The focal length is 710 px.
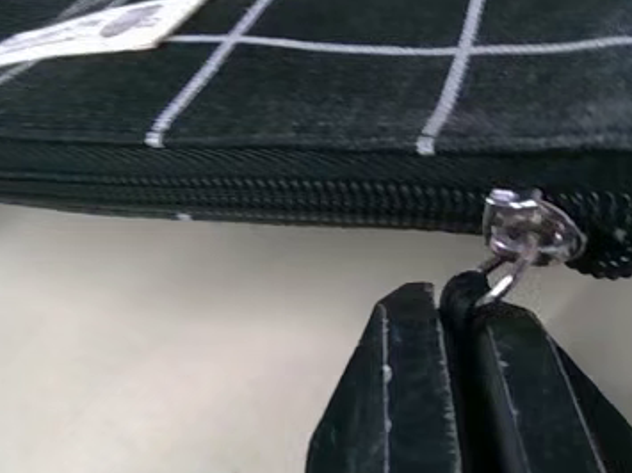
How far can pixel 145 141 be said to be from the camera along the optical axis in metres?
0.114

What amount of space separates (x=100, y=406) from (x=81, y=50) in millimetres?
75

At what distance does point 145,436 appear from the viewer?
146 millimetres

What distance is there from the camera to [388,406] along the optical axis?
6.6cm

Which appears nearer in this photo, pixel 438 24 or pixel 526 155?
pixel 526 155

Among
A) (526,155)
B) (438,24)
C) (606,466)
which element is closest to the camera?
(606,466)

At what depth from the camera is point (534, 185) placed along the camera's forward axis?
8.8 centimetres

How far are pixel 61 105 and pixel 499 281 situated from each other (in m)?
0.088

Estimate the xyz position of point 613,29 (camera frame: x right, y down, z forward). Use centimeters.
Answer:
(4.8, -3.4, 10.8)

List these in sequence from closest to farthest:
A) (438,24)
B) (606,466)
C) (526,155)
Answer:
(606,466)
(526,155)
(438,24)

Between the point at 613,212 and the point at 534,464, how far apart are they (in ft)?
0.128

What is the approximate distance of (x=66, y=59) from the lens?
0.151 meters

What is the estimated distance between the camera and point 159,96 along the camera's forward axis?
125 millimetres

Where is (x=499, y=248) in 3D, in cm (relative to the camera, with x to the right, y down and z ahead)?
(2.4, 0.1, 8.8)

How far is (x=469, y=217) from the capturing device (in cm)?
9.3

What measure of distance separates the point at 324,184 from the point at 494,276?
27mm

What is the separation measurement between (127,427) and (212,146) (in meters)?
0.070

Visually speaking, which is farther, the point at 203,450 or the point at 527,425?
the point at 203,450

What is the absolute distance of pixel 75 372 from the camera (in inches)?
6.25

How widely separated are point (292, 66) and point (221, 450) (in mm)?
75

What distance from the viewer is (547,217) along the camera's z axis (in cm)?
8.5

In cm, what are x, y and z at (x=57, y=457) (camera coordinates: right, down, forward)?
(-5.3, 4.6, 15.1)

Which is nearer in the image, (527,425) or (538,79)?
(527,425)
